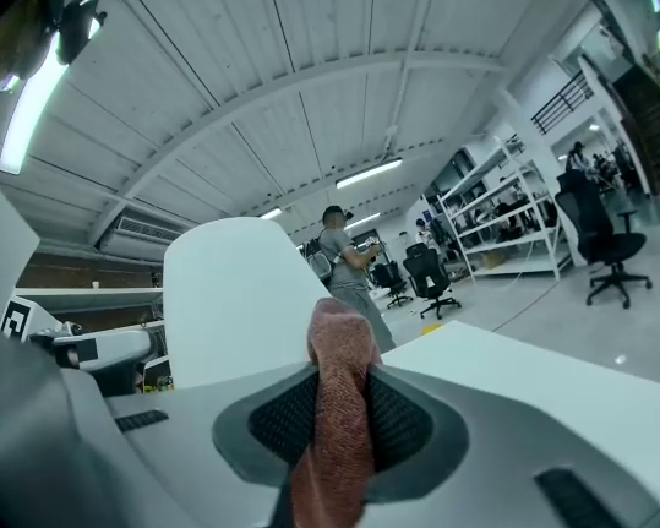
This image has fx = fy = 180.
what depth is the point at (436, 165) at ~3.82 metres
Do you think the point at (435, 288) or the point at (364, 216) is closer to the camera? the point at (435, 288)
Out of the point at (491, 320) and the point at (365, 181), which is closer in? the point at (491, 320)
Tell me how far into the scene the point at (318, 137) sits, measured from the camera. ~2.23 metres
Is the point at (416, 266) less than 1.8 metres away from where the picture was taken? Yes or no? no
